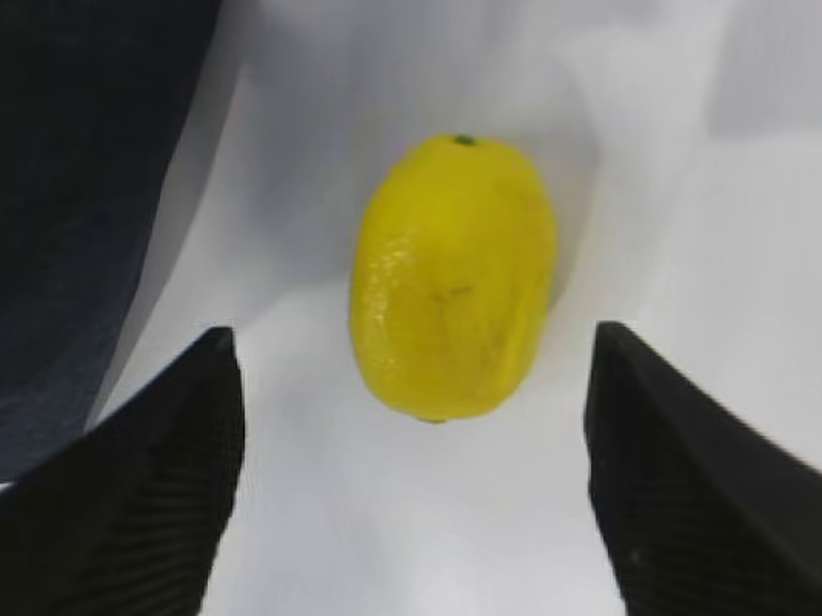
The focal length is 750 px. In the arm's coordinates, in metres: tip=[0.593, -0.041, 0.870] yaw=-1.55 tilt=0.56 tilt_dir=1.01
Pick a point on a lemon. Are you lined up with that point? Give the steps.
Lemon: pixel (451, 281)
Where the gripper would land: (524, 298)
Gap right in the image ≈ -0.014 m
Gap up in the image ≈ 0.005 m
Image right, in the arm's axes = (cos(yaw), sin(yaw)) = (cos(-1.55), sin(-1.55)) = (0.021, -1.000)
Image up, in the arm's axes = (-sin(yaw), cos(yaw)) = (1.000, 0.021)
Move = gap right × image right + gap up × image up = -0.014 × (0.021, -1.000) + 0.005 × (1.000, 0.021) = (0.005, 0.014) m
Goal = tip + move = (0.593, -0.041) + (0.005, 0.014) = (0.598, -0.027) m
Distance to move = √(0.005² + 0.014²) = 0.015 m
Lined up (within 0.02 m)? 0.015 < 0.02, so yes
